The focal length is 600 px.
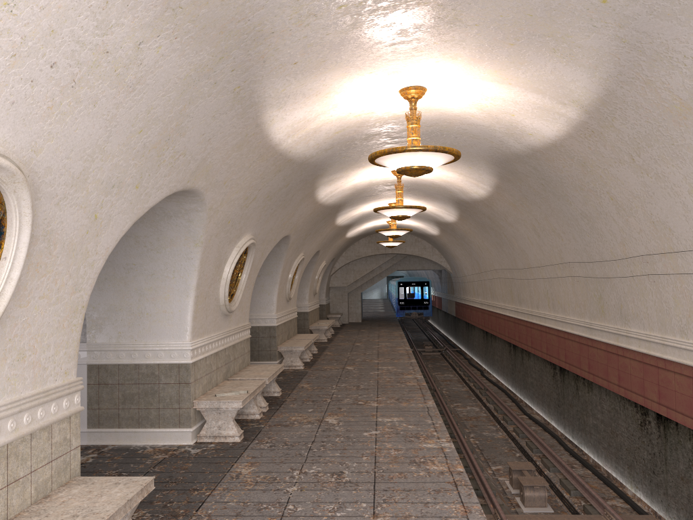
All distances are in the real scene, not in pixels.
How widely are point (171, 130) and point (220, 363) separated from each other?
4765 mm

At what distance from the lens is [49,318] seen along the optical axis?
13.5ft

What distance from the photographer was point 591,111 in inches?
227

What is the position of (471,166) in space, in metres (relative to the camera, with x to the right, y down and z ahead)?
(2.08, -1.55, 9.98)

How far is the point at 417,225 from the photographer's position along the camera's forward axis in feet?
69.6

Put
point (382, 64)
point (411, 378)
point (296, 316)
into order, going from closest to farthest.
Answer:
point (382, 64)
point (411, 378)
point (296, 316)

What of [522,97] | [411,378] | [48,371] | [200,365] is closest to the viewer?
[48,371]

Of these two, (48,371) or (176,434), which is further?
(176,434)

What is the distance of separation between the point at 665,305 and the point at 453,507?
11.8 ft

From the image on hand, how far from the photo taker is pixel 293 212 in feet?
35.1

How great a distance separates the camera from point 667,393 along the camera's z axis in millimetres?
6898

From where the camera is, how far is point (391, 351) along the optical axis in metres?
16.3

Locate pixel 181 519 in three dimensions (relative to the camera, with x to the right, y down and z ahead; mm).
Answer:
(-1358, 2130, 4925)

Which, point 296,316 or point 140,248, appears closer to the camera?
point 140,248

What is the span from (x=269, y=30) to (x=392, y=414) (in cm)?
597

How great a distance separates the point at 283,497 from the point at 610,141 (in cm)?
468

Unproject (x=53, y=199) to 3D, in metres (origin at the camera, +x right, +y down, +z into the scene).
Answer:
(-1.82, -0.38, 3.73)

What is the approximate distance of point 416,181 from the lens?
1254 cm

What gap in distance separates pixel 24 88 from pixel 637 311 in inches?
282

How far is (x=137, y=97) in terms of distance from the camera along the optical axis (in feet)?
12.8

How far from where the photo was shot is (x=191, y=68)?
4.12 meters

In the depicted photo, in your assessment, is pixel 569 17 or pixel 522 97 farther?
pixel 522 97

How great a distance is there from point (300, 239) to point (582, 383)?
6.54 metres
